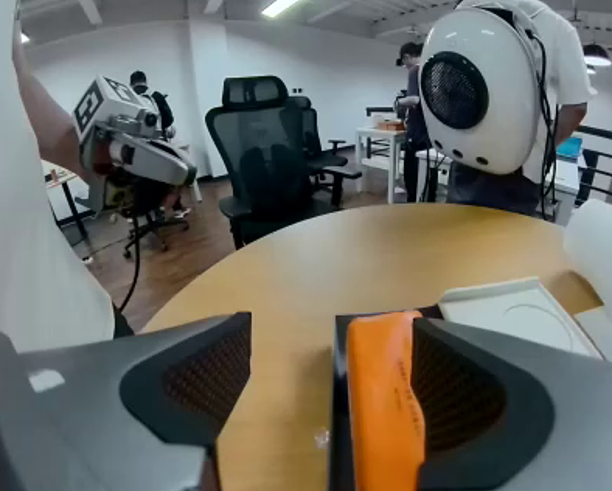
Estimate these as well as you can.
Please tell me the depth of the spot at (166, 30) as seen from the camera.
~244.3cm
How much distance separates the camera from the spot at (213, 325)?
~7.7cm
Give me the depth of the spot at (267, 89).
~99.8cm
Where along the depth axis is the spot at (224, 302), counting from the camera?
~43.4cm
